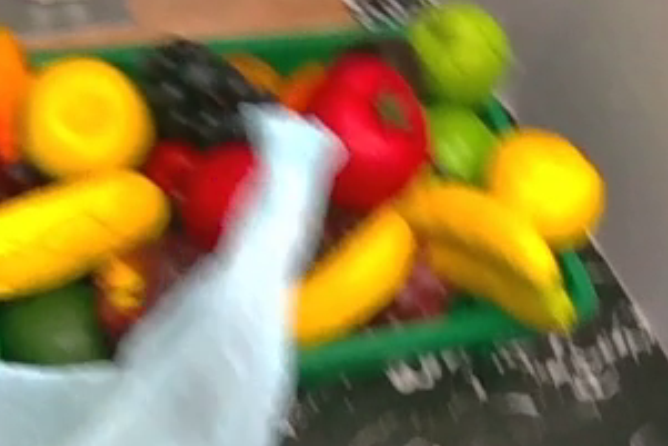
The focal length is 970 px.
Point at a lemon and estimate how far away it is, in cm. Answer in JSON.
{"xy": [542, 176], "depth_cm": 56.7}
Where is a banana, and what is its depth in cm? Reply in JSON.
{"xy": [358, 276], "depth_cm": 54.0}
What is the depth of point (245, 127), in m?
0.550
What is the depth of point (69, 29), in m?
0.667
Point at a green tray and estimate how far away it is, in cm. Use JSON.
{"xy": [476, 325], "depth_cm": 57.3}
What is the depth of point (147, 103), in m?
0.552
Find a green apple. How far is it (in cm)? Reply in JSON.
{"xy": [456, 36], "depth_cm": 61.3}
